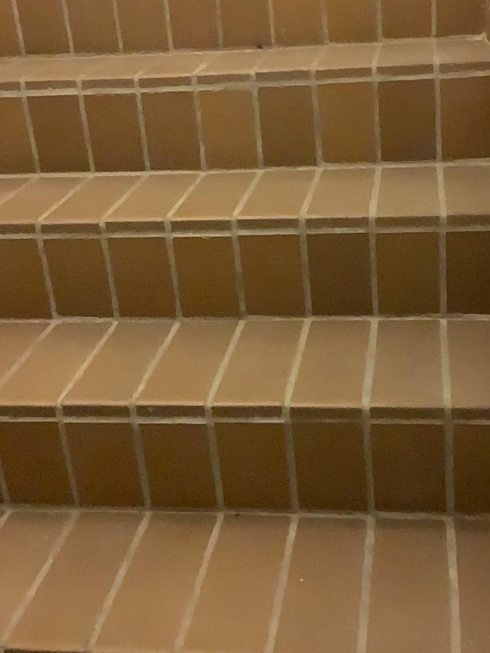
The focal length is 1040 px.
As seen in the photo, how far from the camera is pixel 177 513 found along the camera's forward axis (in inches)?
59.2

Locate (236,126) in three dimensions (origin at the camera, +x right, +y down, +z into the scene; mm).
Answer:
(-16, -357, 1839)

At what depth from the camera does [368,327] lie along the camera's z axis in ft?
5.30

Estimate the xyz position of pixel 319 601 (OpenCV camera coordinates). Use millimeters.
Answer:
(92, 335, 1308)

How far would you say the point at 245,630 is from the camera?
50.1 inches

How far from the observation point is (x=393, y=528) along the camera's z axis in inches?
56.5

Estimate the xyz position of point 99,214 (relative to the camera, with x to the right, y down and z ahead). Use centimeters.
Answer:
(-24, -18, 168)

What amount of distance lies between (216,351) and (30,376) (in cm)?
28

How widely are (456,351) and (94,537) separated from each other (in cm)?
58

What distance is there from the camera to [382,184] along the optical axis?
5.55ft

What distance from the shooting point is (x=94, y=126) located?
1.87 meters

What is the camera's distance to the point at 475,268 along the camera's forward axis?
5.22 feet

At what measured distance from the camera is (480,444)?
138cm

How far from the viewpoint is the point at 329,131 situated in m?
1.81
